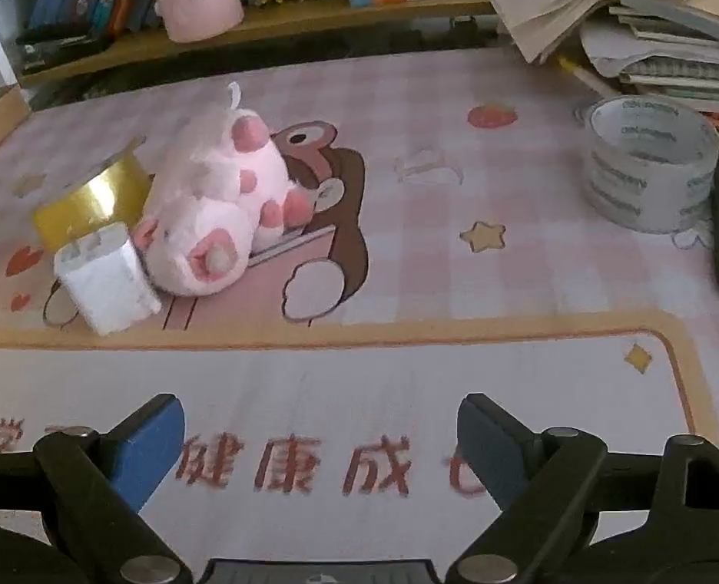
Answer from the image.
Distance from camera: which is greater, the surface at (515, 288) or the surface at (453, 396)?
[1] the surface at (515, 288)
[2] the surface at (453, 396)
[1] the surface at (515, 288)
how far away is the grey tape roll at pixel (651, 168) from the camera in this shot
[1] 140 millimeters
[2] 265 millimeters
[2] 265 millimeters
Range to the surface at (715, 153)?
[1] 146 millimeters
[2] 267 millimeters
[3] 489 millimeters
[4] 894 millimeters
[2] 267 millimeters
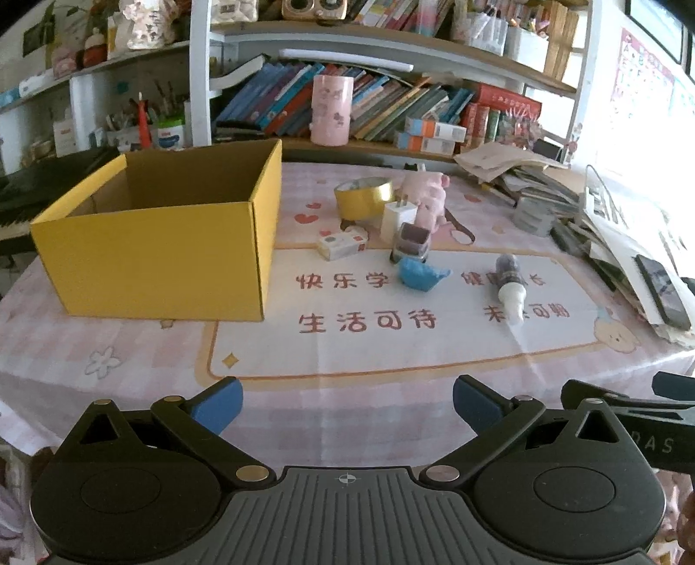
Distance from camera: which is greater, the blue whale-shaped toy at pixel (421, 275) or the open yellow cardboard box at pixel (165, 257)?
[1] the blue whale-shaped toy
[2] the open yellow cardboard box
[1] the blue whale-shaped toy
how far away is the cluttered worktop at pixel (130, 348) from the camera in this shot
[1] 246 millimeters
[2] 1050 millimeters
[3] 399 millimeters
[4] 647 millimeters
[1] 246 millimeters
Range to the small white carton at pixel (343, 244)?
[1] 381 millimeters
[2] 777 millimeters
[1] 381 millimeters
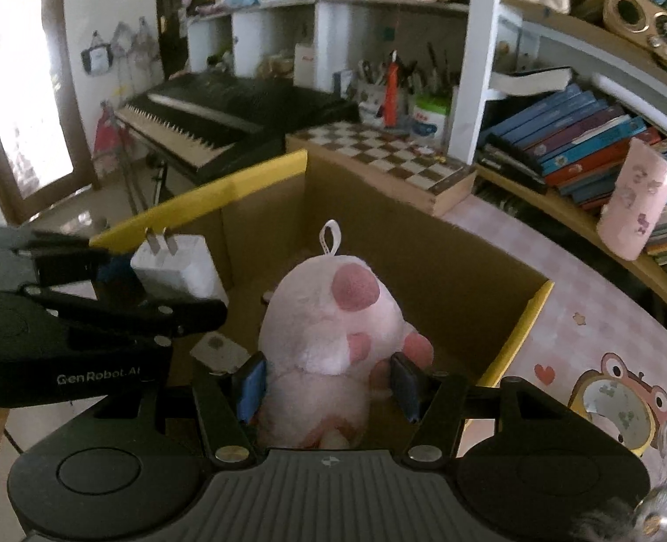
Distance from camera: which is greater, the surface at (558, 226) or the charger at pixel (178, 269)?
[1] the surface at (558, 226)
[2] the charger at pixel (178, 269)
[1] the surface at (558, 226)
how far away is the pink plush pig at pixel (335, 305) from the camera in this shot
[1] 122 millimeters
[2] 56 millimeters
[1] 122 millimeters
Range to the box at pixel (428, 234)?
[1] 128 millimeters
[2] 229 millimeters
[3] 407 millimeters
[2] 229 millimeters
